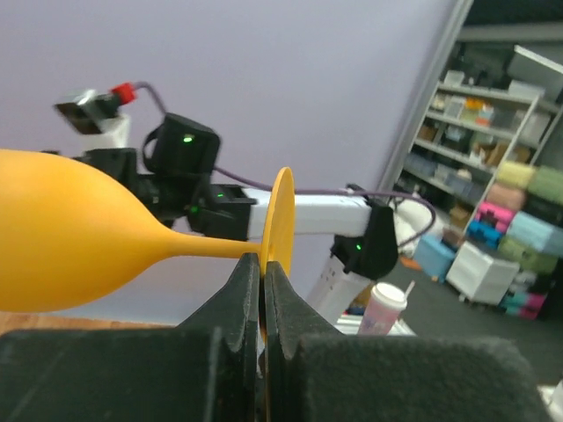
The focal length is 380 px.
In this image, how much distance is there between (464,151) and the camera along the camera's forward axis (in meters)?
4.521

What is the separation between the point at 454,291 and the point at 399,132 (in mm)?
3383

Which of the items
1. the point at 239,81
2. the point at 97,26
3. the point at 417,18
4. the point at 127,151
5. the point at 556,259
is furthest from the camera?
the point at 556,259

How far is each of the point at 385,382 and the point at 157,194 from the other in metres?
0.409

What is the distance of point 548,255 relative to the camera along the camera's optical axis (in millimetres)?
3597

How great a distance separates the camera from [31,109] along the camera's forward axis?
65.6cm

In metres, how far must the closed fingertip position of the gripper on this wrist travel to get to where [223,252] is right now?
0.016

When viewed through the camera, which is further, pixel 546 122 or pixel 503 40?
pixel 503 40

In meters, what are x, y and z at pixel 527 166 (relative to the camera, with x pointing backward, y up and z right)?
(-3.840, 0.438, 2.419)

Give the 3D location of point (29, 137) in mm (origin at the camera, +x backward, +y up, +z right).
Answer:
(-673, 136, -465)

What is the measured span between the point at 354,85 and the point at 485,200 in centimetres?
386.8

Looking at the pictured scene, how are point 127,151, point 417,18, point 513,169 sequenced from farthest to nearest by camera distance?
point 513,169, point 417,18, point 127,151

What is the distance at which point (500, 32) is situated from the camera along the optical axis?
4.555 meters

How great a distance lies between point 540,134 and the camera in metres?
4.183

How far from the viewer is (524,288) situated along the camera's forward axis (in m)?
3.678

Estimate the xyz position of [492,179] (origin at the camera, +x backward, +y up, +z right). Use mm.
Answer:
(-4134, 332, 2236)

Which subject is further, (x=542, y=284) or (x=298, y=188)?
(x=542, y=284)

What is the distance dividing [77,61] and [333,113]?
513 mm

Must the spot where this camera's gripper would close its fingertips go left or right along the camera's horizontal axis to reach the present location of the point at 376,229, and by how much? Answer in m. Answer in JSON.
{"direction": "right", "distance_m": 0.140}

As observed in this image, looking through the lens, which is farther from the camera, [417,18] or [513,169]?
[513,169]

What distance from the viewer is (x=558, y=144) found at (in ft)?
13.753

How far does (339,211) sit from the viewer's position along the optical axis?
1.726 ft

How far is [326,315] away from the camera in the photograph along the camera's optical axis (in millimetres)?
608

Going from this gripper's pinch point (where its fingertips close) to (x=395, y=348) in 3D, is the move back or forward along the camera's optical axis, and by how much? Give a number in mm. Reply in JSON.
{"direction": "back", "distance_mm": 115}

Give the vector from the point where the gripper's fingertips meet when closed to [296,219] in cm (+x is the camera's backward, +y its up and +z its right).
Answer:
(-35.9, 0.9, 2.7)

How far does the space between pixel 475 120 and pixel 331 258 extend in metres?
4.524

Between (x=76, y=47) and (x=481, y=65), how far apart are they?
510.6 cm
